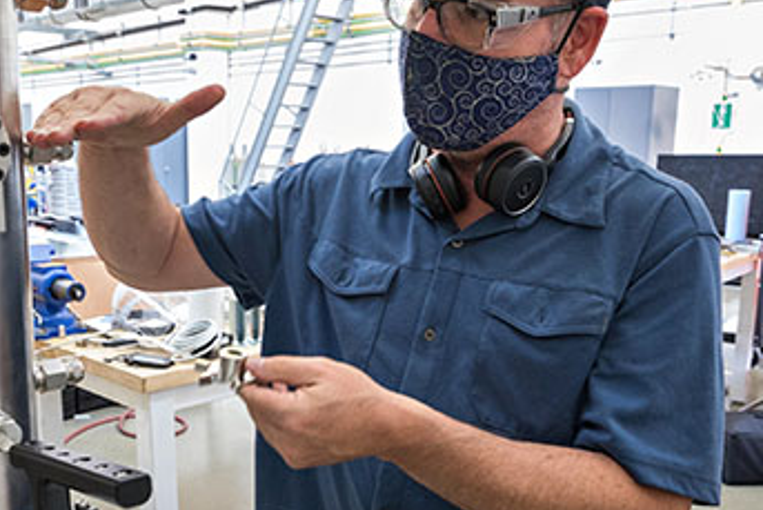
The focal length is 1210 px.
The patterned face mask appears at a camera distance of 110 centimetres.
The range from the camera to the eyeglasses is 109 centimetres.
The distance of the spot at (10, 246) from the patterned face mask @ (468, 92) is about 44 centimetres.
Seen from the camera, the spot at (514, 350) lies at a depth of 106 centimetres.
